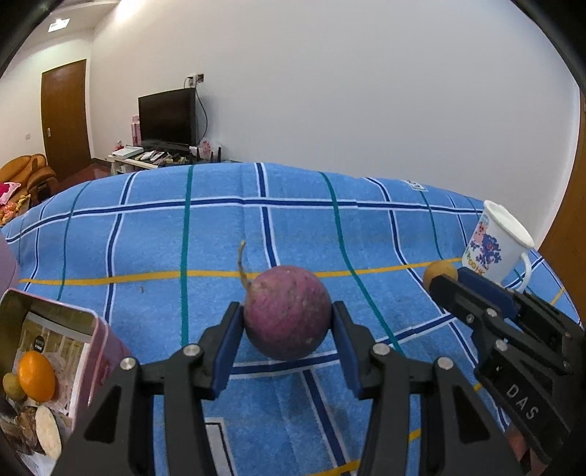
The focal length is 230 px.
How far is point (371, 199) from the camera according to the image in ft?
0.82

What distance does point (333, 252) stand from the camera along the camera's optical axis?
8.86 inches

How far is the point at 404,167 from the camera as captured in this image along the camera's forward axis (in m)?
0.99

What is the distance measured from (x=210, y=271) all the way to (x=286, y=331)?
109 millimetres

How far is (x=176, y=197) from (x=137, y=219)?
0.152 feet

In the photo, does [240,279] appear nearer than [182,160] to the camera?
Yes

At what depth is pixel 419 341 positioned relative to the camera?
0.15 meters

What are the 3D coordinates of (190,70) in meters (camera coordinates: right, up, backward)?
(-0.731, 1.353, -1.157)

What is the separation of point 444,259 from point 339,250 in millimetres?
167

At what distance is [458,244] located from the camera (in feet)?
0.89

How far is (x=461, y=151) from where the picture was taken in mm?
784

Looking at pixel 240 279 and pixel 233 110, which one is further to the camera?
pixel 233 110

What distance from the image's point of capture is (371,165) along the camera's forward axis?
1073mm

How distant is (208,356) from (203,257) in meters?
0.12

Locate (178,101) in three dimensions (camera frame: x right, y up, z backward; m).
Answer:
(-0.768, 1.055, -1.188)

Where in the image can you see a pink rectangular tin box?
(55, 363)

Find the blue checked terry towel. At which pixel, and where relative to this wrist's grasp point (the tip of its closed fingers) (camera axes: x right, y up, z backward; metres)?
(293, 227), offset (0.006, 0.058, -0.092)

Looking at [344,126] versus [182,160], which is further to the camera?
[182,160]

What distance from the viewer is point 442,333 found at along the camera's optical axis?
0.16 meters
